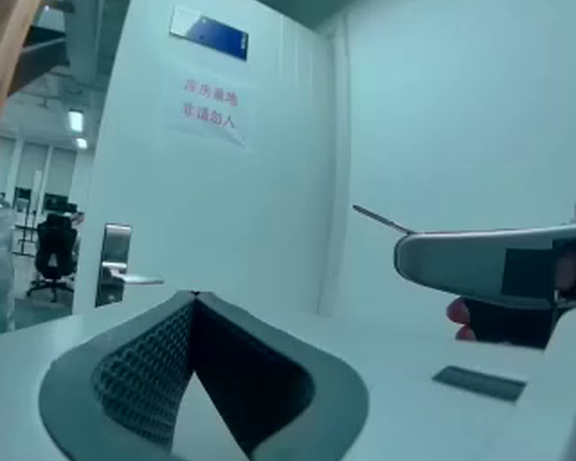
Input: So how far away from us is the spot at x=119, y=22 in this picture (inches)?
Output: Looks like 53.2 inches.
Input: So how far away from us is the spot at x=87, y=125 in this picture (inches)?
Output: Looks like 98.5 inches.
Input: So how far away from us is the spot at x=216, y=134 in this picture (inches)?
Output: Looks like 29.1 inches.
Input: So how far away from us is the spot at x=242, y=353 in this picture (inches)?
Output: Looks like 3.5 inches.
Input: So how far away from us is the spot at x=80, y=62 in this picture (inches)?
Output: Looks like 59.6 inches.
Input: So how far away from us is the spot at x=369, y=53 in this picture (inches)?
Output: Looks like 37.5 inches.
